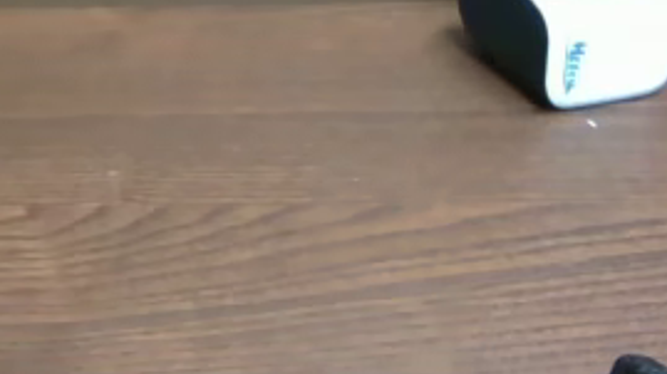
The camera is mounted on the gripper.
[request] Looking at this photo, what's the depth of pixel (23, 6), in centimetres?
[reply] Estimated at 59.6 cm.
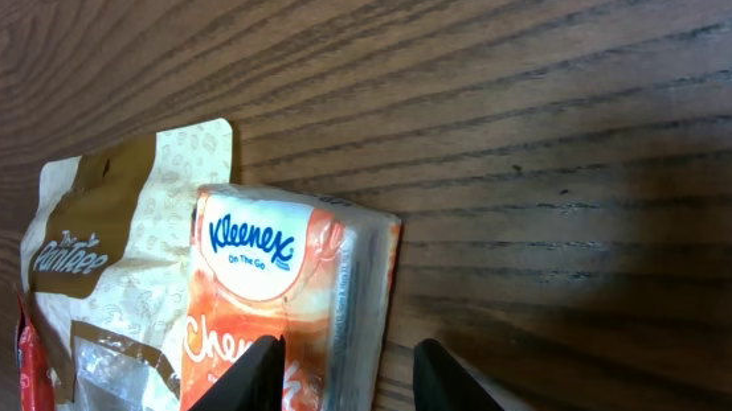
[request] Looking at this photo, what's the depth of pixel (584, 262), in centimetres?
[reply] Estimated at 8.8 cm.
